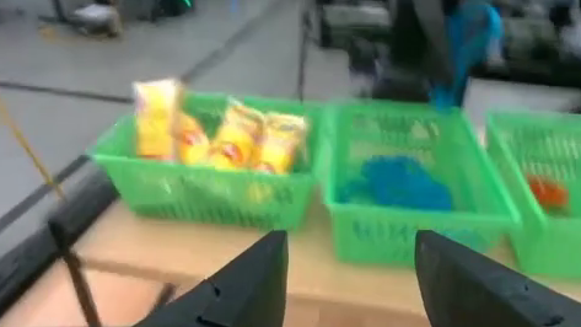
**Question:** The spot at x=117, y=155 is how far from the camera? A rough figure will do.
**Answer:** ~11 in.

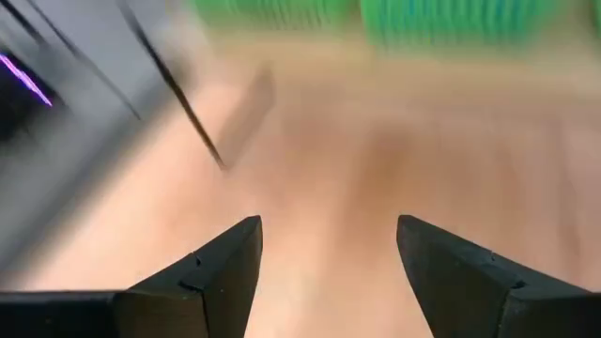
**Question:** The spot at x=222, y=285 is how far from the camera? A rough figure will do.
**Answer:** ~3 in.

